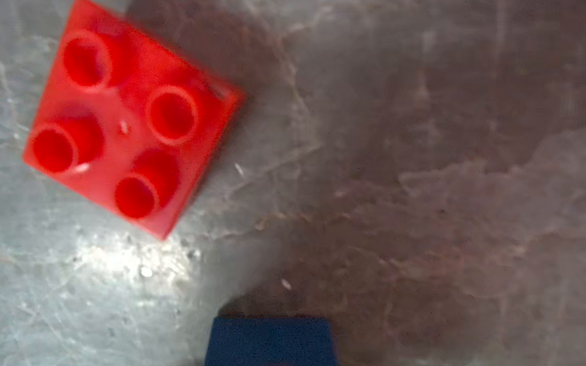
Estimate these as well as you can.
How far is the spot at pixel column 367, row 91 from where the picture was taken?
~8.1 cm
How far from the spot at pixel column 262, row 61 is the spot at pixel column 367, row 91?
~2.5 cm
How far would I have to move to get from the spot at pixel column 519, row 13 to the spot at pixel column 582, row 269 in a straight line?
~6.3 cm
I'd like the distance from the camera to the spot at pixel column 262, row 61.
~7.9 cm
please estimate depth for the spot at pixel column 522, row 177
~8.8 cm
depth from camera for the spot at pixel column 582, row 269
~9.5 cm
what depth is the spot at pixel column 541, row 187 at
~8.9 cm
